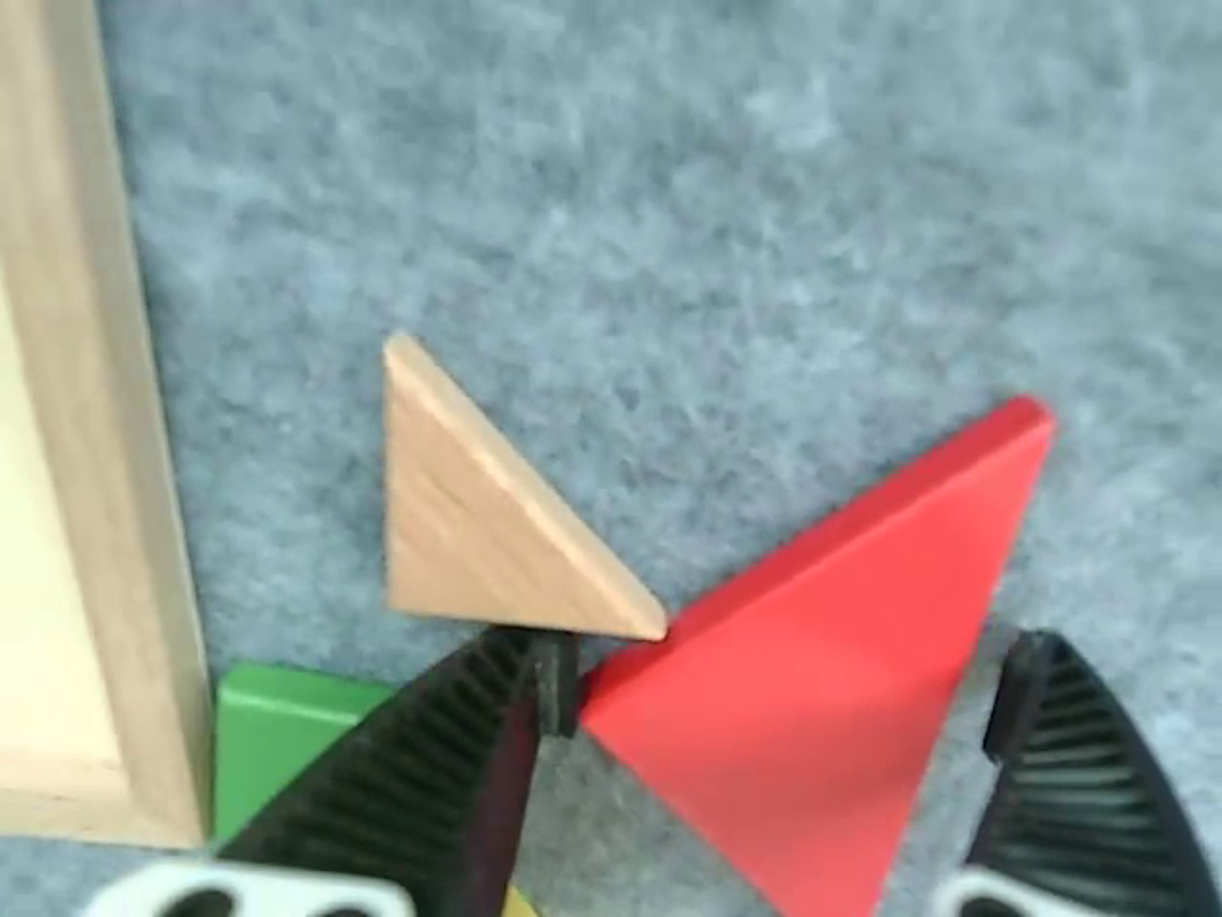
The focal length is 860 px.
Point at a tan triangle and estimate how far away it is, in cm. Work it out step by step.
Location: (485, 545)
Endpoints: (397, 608), (539, 476)
Apparent span = sqrt((539 - 397)**2 + (608 - 476)**2) = 194 px
True span ~ 2.5 cm
Distance from the camera = focal length * true span / apparent span = 860 * 2.5 / 194 = 11.1 cm
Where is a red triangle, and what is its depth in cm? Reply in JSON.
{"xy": [783, 717], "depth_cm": 11.3}
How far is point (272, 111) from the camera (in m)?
0.091
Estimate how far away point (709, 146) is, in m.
0.090
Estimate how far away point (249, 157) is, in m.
0.093
